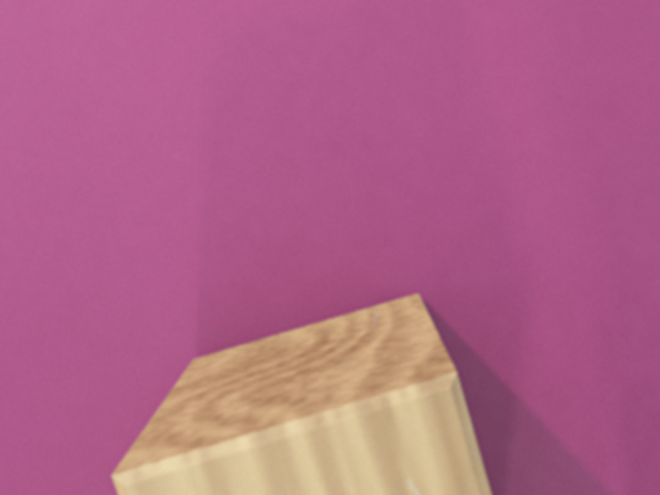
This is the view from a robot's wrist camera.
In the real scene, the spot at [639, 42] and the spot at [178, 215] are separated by 6.0 cm, point to point.
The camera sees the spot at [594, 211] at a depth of 11.1 cm.
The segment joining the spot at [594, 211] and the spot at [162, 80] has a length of 5.5 cm.
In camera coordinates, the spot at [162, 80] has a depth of 11.1 cm.
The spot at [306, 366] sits 9.1 cm from the camera.
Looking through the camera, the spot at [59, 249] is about 11.3 cm away.
